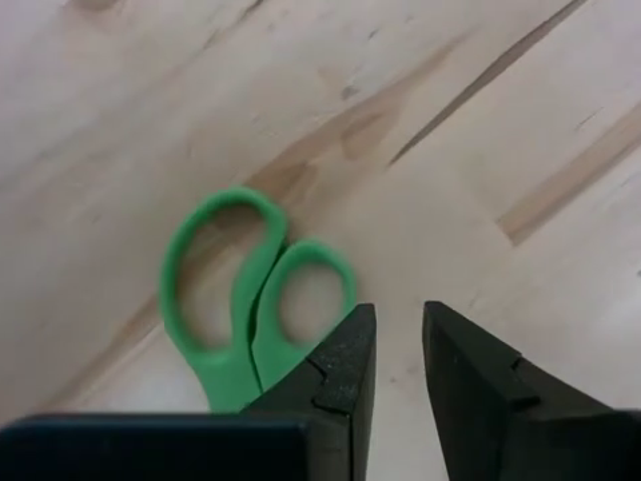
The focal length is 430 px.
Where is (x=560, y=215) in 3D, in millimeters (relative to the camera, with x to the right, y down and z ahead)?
(73, -8, 124)

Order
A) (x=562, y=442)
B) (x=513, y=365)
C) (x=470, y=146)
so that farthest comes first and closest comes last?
(x=470, y=146) > (x=513, y=365) > (x=562, y=442)

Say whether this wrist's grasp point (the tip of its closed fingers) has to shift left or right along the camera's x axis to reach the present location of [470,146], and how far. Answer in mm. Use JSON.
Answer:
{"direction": "right", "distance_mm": 23}

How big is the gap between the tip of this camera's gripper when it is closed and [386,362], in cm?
3.3

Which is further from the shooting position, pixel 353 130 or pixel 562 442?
pixel 353 130

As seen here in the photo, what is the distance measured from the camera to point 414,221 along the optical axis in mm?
127

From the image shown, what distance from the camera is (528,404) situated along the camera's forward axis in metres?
0.06

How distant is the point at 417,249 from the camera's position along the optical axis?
128mm

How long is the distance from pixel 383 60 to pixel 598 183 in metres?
0.07

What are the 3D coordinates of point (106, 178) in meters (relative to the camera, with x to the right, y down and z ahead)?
(-0.060, -0.018, 0.128)

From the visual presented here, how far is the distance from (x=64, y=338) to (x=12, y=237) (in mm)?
33

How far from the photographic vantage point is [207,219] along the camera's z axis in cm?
12.9

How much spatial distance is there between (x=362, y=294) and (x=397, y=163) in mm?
40

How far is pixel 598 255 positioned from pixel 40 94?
168 millimetres

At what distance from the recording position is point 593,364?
13.3 cm

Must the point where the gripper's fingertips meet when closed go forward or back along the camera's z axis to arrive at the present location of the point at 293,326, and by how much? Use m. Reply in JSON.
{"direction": "forward", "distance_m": 0.026}

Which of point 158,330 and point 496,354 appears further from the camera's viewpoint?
point 158,330

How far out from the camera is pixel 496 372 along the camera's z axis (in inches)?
2.62

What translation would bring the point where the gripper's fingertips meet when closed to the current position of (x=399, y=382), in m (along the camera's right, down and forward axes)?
(0.005, 0.025, 0.028)

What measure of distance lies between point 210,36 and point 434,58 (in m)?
0.06

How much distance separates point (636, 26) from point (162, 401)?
180 mm

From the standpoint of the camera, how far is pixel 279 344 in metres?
0.13

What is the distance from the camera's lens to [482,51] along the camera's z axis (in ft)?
0.38

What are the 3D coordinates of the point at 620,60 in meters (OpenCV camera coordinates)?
(0.086, -0.051, 0.116)

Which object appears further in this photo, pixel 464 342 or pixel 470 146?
pixel 470 146

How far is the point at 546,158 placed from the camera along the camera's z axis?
122mm

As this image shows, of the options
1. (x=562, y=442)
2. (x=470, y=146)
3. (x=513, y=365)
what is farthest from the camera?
(x=470, y=146)
